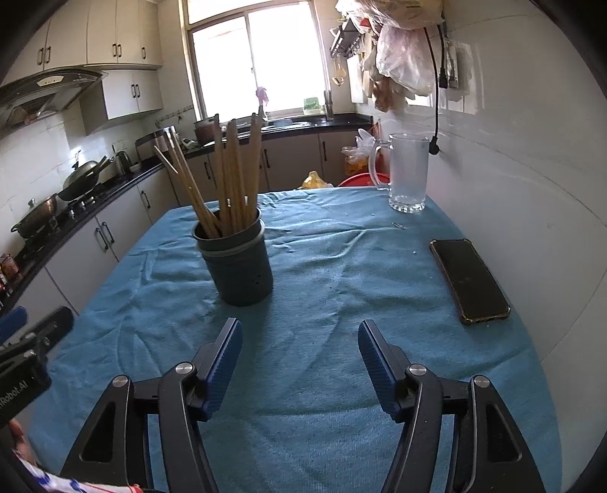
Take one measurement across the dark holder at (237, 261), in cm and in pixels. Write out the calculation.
True size ≈ 7.0 cm
Edge pixels: (208, 268), (267, 253)
Apparent size = √((267 - 208)² + (268 - 253)²) = 61 px
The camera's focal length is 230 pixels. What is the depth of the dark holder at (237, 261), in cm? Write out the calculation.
Distance from the camera = focal length · true size / apparent size = 230 · 7.0 / 61 = 26.4 cm
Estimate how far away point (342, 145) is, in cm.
129.4
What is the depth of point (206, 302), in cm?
29.5
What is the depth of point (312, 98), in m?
1.57
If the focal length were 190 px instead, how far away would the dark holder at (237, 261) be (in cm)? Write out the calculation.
Distance from the camera = focal length · true size / apparent size = 190 · 7.0 / 61 = 21.8 cm
